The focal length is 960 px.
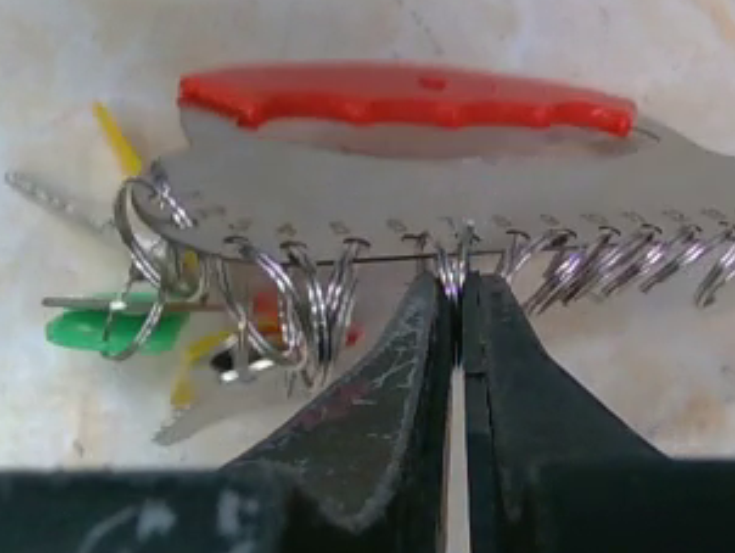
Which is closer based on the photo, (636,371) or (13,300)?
(13,300)

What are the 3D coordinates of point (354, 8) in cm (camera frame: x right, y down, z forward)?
(-0.3, -6.9, 24.1)

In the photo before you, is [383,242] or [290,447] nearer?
[290,447]

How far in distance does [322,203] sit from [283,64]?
77 mm

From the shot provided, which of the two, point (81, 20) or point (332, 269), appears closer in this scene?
point (332, 269)

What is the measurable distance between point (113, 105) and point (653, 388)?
14.7 centimetres

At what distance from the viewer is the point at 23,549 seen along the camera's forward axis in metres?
0.035

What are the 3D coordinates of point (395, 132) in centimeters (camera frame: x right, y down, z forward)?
(0.6, -3.2, 21.1)

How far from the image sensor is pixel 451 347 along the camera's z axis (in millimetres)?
117

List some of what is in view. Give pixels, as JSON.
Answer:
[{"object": "keyring", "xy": [303, 322]}]

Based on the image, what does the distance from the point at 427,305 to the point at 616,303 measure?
125 mm

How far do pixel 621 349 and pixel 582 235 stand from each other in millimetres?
76

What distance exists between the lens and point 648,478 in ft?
0.111

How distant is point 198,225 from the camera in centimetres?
16.0

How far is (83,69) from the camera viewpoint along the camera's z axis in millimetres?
225

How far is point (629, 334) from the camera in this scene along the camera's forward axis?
0.781 ft

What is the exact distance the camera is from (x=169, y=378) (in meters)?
0.216

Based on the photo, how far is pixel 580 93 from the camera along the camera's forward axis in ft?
0.768
